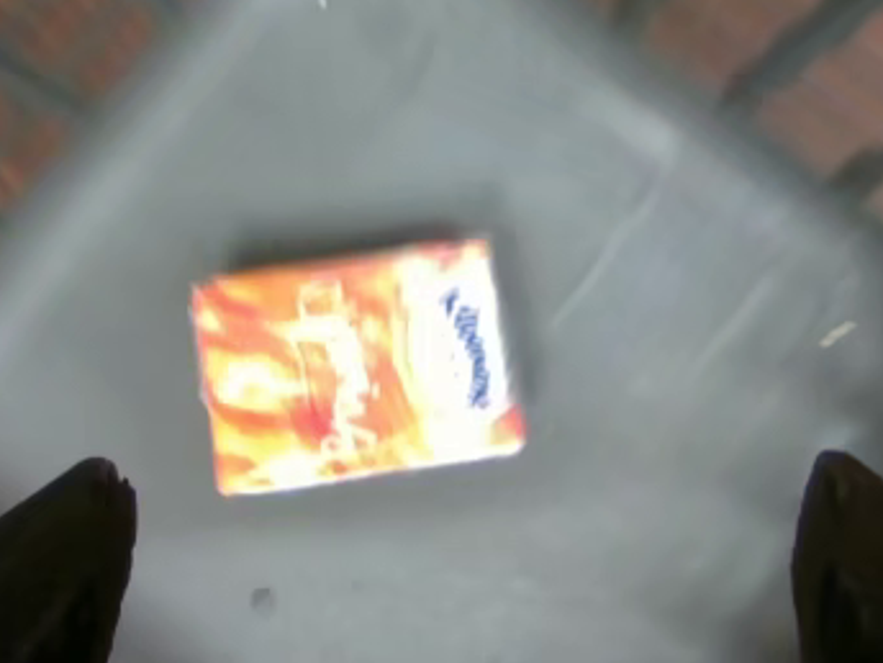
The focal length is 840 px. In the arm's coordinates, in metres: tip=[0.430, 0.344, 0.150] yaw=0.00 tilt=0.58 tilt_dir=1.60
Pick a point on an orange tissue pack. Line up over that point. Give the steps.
Orange tissue pack: at (358, 384)
Where the gripper would land: (438, 401)
Gap right in the image ≈ -0.021 m
Gap up in the image ≈ 0.004 m
Image right, in the arm's axes = (cos(yaw), sin(yaw)) = (cos(0.00), sin(0.00)) = (1.000, 0.000)
Image up, in the arm's axes = (-sin(yaw), cos(yaw)) = (0.000, 1.000)
Move = gap right · image right + gap up · image up = -0.021 · (1.000, 0.000) + 0.004 · (0.000, 1.000) = (-0.021, 0.004) m
Goal = tip + move = (0.430, 0.344) + (-0.021, 0.004) = (0.409, 0.348) m
Length of the move = √((-0.021)² + 0.004²) = 0.021 m
Lined up before the move (within 0.02 m)? 0.021 ≥ 0.02, so no
